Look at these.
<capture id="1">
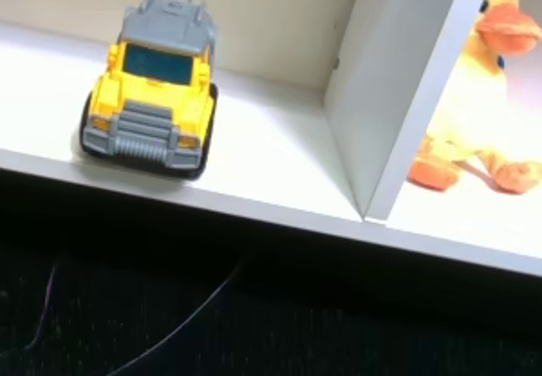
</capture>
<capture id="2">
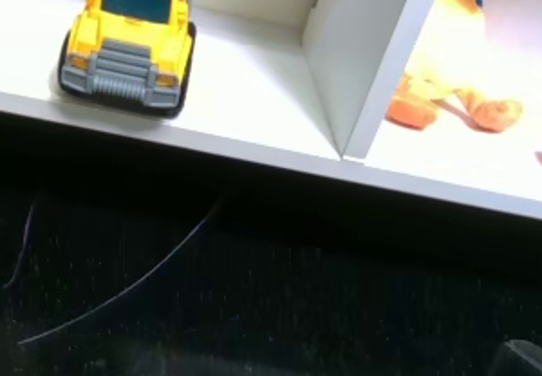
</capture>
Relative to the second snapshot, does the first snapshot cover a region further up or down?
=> up
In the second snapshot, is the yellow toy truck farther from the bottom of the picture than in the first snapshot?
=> yes
